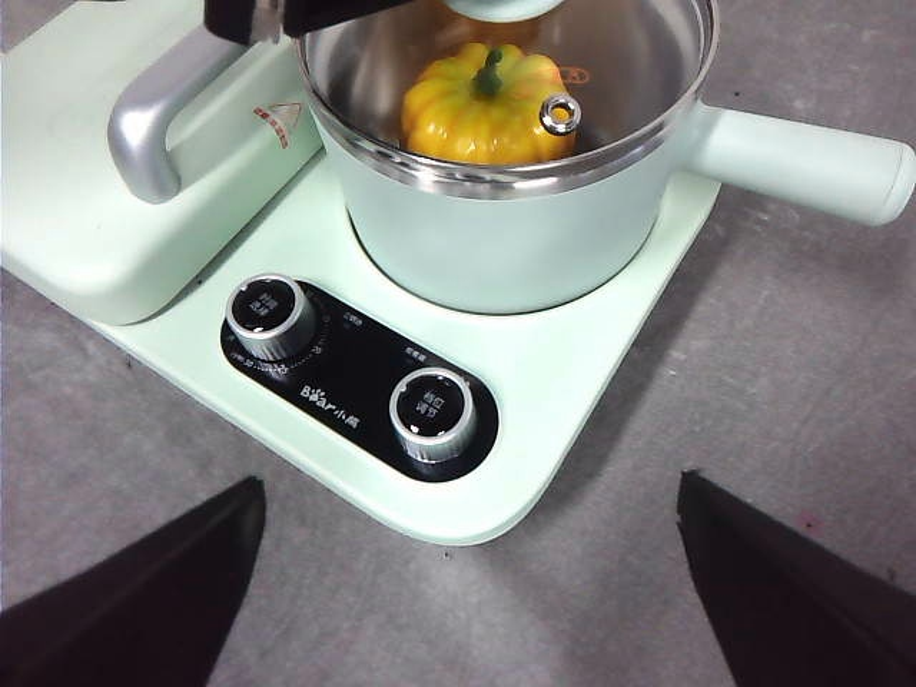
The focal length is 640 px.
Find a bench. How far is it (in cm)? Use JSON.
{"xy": [802, 314], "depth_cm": 34.6}
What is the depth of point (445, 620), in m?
0.284
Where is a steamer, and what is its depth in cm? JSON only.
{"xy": [501, 213], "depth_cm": 22.7}
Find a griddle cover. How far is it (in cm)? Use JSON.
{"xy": [73, 171], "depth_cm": 29.6}
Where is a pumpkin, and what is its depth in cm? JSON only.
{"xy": [481, 108], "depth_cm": 27.3}
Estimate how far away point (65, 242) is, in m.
0.278
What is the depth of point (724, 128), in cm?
25.0
